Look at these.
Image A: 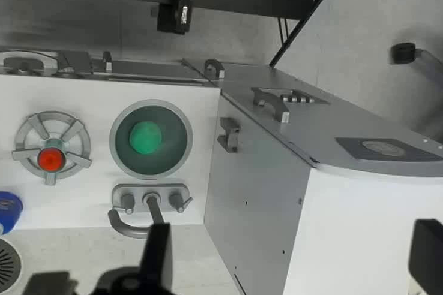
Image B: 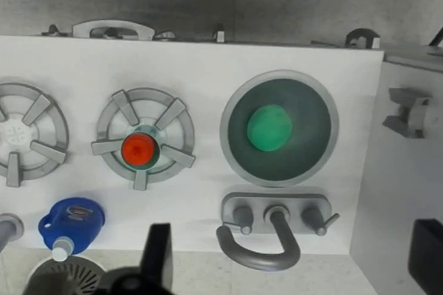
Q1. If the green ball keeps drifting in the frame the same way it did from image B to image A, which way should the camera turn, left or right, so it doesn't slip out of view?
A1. left

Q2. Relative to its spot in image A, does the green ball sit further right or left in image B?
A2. right

